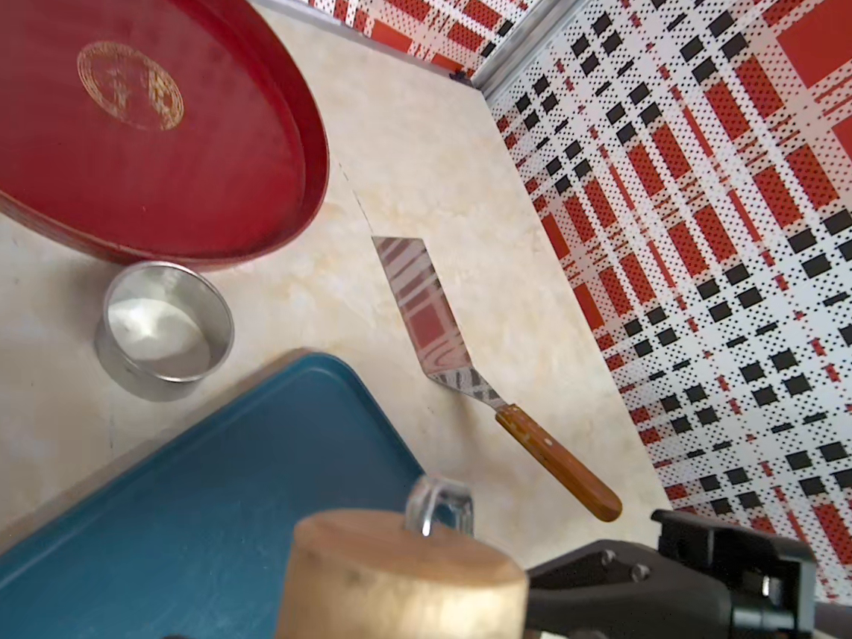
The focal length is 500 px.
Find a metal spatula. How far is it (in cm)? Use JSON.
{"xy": [434, 327], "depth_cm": 48.0}
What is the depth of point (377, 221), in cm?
48.6
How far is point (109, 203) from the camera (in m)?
0.317
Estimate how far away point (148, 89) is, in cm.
37.0
